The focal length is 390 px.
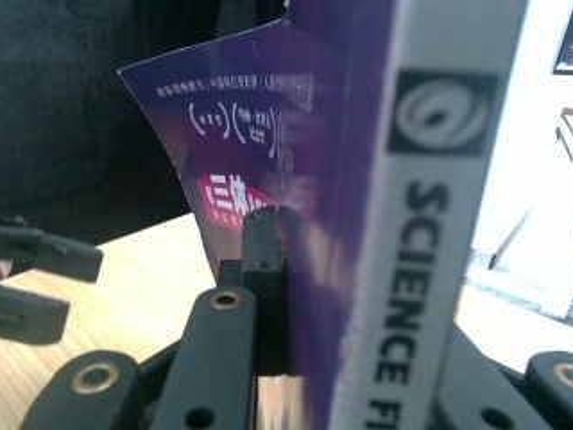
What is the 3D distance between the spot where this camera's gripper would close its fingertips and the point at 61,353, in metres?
0.332

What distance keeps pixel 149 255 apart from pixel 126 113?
85.5 cm

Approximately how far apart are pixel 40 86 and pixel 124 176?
1.206ft

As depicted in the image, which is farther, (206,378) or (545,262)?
(545,262)

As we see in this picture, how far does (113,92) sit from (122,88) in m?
0.031

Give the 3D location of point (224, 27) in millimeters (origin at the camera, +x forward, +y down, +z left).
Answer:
(1446, -704, 235)

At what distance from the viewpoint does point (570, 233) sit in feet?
6.619

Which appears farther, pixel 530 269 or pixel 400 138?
pixel 530 269

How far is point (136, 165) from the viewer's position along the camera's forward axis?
1293 millimetres

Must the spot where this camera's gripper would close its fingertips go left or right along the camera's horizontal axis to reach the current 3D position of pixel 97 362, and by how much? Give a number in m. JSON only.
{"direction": "left", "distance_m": 0.029}

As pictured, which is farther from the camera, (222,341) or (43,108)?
(43,108)

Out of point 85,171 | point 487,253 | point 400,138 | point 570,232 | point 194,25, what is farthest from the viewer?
point 570,232

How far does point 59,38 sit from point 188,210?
0.745m

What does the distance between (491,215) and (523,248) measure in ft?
1.021

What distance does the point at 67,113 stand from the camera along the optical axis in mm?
1065

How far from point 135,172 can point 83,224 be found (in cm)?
24.0

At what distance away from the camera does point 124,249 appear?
20.32 inches

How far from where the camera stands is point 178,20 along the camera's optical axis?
1.260 m

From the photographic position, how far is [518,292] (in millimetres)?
1529

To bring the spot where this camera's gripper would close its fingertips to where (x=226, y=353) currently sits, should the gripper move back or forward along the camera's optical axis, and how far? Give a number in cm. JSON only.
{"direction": "back", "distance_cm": 5.5}

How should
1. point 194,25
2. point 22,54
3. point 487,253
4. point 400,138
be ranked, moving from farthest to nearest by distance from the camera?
point 487,253
point 194,25
point 22,54
point 400,138

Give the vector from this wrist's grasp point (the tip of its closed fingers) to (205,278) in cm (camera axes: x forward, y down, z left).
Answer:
(35.5, 7.1, 10.0)

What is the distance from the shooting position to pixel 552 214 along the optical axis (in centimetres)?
222.6

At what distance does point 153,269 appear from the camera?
478 mm

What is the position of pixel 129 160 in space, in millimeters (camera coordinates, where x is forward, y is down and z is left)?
(1266, -183, 526)

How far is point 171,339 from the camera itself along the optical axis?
0.369 m

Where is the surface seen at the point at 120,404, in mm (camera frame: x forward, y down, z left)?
(50, 25, 22)
